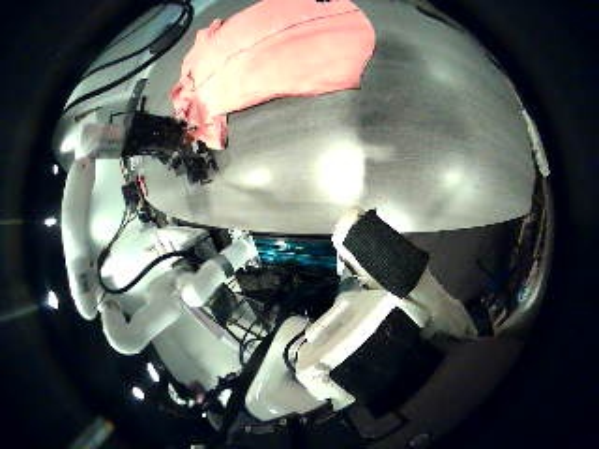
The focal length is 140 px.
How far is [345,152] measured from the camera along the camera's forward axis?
0.738ft

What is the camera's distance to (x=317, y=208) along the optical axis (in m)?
0.292

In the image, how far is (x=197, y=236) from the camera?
1.650 metres

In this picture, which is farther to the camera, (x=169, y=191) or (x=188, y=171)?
(x=169, y=191)

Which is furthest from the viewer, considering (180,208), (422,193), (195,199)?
(180,208)

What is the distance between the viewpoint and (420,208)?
201 mm

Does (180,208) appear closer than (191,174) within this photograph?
No

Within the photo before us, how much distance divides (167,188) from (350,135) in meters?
0.887

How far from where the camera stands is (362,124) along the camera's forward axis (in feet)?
0.632

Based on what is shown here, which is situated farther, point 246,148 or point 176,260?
point 176,260

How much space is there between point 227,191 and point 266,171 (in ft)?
0.521

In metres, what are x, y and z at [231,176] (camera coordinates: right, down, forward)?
(-0.173, -0.121, 0.358)

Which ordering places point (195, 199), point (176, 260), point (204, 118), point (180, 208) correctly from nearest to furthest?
point (204, 118) < point (195, 199) < point (180, 208) < point (176, 260)

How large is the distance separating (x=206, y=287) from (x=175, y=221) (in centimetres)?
300.4

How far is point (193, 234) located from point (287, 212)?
1.913m

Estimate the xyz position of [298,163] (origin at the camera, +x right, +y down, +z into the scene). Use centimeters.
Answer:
(0.8, -11.4, 26.9)

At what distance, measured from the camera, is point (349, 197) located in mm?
254

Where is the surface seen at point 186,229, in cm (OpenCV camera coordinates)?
(-166.5, 12.7, 184.0)

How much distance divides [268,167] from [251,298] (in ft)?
1.396

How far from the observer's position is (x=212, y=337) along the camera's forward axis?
2971 mm

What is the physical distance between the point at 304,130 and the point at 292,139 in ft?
0.095

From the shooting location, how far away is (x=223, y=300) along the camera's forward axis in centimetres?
149.5

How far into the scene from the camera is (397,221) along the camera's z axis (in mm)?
230
